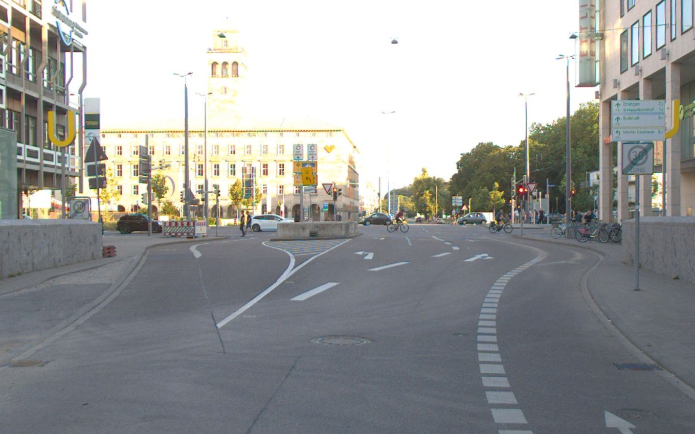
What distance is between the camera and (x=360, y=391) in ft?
24.3

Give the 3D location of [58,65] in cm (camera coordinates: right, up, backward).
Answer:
(-1778, 888, -5190)

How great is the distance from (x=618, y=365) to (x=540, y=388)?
1765mm

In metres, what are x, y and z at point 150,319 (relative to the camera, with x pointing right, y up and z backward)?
(-3.01, -1.50, -12.81)

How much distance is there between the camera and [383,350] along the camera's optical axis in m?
9.71

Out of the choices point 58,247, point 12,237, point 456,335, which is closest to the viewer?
point 456,335

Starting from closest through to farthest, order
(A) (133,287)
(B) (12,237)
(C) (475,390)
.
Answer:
(C) (475,390), (A) (133,287), (B) (12,237)

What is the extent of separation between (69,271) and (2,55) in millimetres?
30197

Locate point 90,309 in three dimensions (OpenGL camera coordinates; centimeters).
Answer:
(-443, -152, -1454)

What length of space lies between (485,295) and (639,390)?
7970mm

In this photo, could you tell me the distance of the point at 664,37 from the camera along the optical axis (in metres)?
44.3

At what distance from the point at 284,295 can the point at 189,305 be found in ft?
6.24

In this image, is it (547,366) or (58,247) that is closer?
(547,366)

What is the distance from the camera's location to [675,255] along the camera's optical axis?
58.1 ft

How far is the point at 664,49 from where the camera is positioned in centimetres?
4455

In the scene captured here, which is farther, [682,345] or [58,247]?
[58,247]

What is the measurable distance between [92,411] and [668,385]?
5.22 meters

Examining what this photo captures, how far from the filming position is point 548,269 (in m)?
21.3

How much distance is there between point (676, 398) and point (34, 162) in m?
46.3

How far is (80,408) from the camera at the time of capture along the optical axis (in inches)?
281

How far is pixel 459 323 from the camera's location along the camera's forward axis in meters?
12.0

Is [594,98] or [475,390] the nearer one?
[475,390]

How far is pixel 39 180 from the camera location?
162 feet
